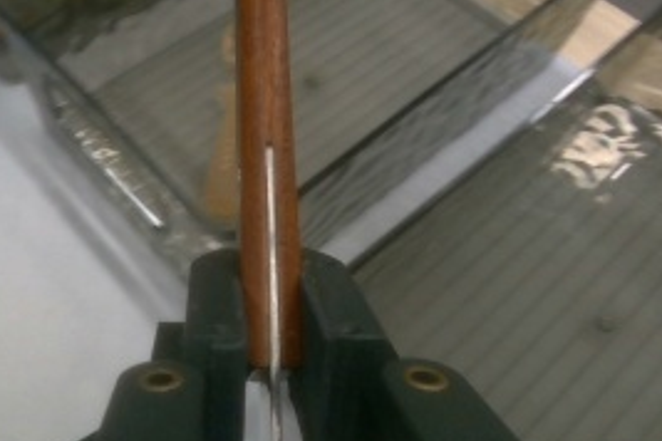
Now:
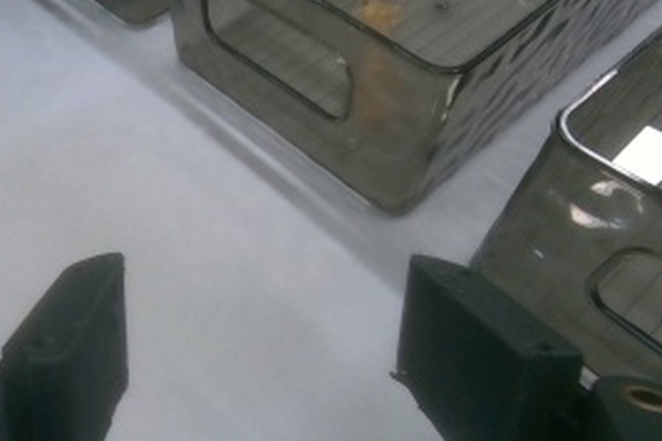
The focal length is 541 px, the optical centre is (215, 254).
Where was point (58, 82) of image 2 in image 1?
out of view
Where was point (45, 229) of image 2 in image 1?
out of view
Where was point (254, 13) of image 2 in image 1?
[127, 75]
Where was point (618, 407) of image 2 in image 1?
on the gripper
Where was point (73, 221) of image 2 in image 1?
out of view
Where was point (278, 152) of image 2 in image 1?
[126, 239]
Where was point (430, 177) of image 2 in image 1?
hidden
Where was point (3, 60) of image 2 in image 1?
out of view
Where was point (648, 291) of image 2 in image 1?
hidden
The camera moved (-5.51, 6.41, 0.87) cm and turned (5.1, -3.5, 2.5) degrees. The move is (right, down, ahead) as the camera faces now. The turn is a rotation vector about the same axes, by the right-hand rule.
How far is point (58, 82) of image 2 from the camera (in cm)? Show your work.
In image 1: out of view, so can't triangulate
Depth: about 28.4 cm
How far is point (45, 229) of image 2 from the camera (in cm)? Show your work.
In image 1: out of view, so can't triangulate
Depth: about 23.4 cm
